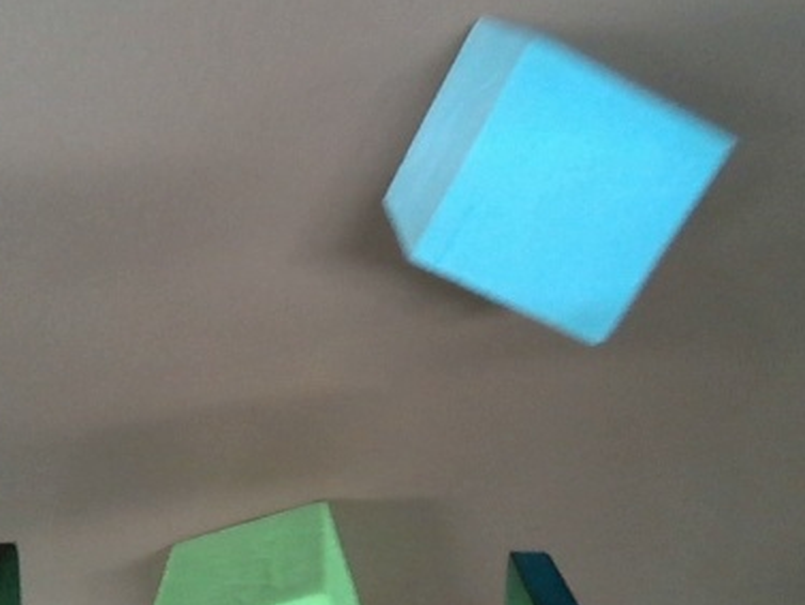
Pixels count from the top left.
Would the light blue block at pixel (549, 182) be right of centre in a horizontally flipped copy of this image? no
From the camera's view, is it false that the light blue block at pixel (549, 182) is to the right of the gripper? no
